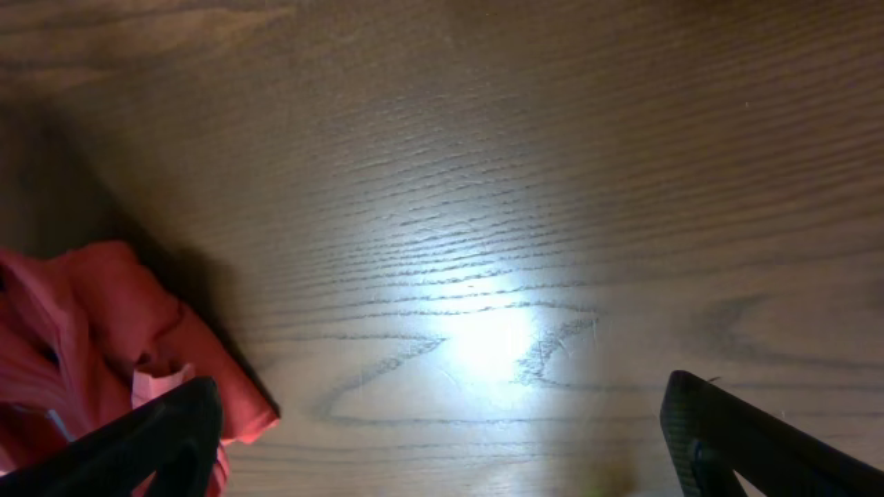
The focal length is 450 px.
Along where the gripper points, the separation between its tips and the cloth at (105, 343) is 12 cm.
To line the gripper up with the cloth, it needs to move 18 cm to the left.
